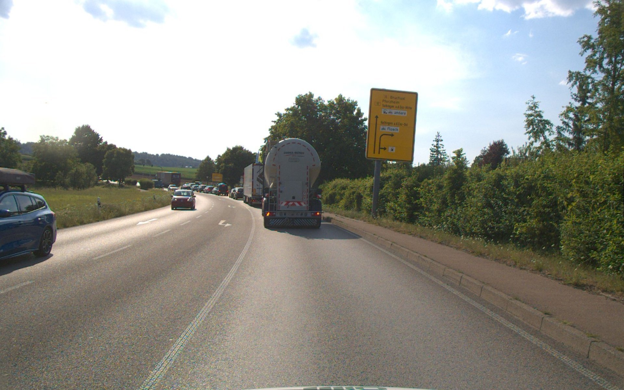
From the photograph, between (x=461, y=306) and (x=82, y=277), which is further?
(x=82, y=277)

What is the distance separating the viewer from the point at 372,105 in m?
27.3

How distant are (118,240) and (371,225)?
35.9 ft

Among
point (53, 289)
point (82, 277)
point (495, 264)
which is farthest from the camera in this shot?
point (495, 264)

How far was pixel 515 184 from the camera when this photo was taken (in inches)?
539

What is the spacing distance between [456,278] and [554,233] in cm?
368

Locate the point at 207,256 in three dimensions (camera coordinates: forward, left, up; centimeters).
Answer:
(1268, 265, -148)

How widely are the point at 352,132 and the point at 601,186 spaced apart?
51.1 m

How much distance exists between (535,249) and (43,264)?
11.0 meters

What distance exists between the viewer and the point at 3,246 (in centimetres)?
989

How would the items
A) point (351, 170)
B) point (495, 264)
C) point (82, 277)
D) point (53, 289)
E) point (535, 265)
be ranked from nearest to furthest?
point (53, 289)
point (82, 277)
point (535, 265)
point (495, 264)
point (351, 170)

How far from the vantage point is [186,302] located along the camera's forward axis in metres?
7.29

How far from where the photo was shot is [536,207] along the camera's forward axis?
12417 millimetres

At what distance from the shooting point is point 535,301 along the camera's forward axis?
6.91 m

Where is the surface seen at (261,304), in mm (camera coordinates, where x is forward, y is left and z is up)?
(7368, 780, -1500)

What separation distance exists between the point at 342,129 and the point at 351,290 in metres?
51.5

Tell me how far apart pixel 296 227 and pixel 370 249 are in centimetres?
914

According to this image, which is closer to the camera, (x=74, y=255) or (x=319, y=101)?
(x=74, y=255)

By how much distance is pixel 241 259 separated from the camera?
1220cm

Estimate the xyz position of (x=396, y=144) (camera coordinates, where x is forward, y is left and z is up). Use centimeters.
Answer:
(2738, -416, 235)

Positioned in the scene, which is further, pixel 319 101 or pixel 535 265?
pixel 319 101

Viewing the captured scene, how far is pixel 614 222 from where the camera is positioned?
28.8 feet

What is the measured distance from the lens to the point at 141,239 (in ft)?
54.3
